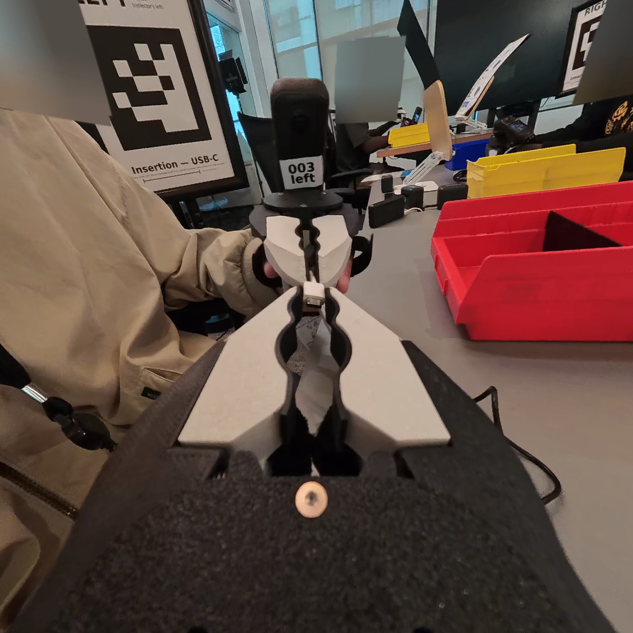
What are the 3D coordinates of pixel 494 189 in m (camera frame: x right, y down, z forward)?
(0.474, -0.337, 0.706)

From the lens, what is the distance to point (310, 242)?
0.705 feet

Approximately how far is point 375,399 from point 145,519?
55 millimetres

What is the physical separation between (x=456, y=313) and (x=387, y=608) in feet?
0.906

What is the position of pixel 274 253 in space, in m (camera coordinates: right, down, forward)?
(-0.028, -0.042, 0.177)

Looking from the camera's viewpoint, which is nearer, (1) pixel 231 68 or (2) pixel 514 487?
(2) pixel 514 487

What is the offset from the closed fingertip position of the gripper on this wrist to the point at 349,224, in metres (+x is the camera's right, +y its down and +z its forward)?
(0.026, -0.057, 0.056)

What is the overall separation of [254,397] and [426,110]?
1.387 meters

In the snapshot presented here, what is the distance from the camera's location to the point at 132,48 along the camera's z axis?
1.338ft

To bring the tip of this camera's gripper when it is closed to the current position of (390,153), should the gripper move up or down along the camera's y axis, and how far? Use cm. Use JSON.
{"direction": "up", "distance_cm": 97.4}

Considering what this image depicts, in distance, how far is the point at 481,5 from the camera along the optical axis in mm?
2482

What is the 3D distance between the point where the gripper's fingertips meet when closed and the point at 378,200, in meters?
1.018

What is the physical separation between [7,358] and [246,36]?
5.490m

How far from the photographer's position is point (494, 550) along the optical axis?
0.142ft

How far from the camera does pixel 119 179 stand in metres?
0.318

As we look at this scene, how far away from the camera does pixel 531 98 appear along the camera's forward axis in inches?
105.73

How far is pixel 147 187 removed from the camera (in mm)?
482

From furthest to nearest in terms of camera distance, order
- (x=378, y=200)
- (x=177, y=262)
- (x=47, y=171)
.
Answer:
1. (x=378, y=200)
2. (x=177, y=262)
3. (x=47, y=171)

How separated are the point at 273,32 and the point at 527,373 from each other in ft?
18.792

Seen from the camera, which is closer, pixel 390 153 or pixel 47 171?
pixel 47 171

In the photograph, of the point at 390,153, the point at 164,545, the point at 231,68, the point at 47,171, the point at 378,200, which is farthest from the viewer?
the point at 231,68

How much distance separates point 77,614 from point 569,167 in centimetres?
97.0

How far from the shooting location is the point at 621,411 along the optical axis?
20.1 centimetres

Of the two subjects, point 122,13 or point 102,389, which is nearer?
point 102,389

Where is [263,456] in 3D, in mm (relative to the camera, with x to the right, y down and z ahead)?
(-14, 38, 73)

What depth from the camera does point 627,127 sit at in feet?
2.786

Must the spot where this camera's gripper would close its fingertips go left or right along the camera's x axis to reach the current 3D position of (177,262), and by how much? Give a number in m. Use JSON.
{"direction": "left", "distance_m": 0.199}
